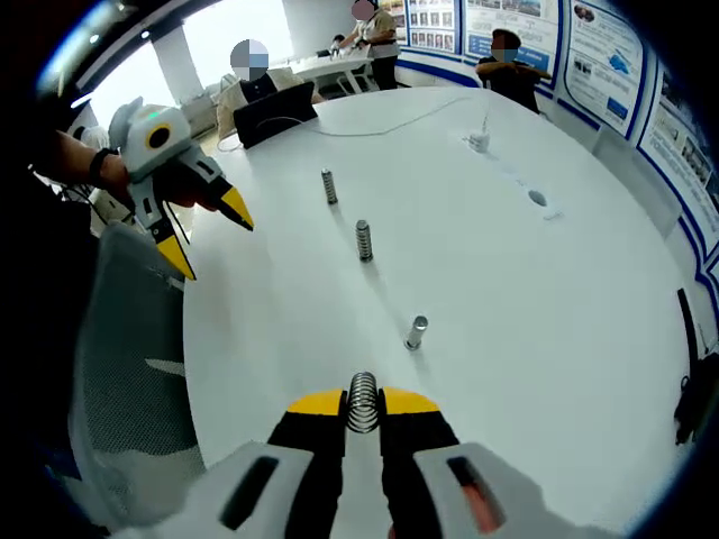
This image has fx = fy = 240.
> Less than 70 centimetres between the lens and point (199, 209)? Reply YES or NO.
YES
> Distance from point (520, 155) to point (199, 209)?
70.4 centimetres
> From this vantage point, how far off is point (430, 255)?
27.4 centimetres
> What depth would a depth sensor at the camera report for point (207, 338)?
24.2 centimetres
> Figure out the depth difference between point (520, 155) and the closer point (440, 255)
11.8 centimetres
> Calculate the distance from point (194, 376) to point (440, 255).
33.8 centimetres
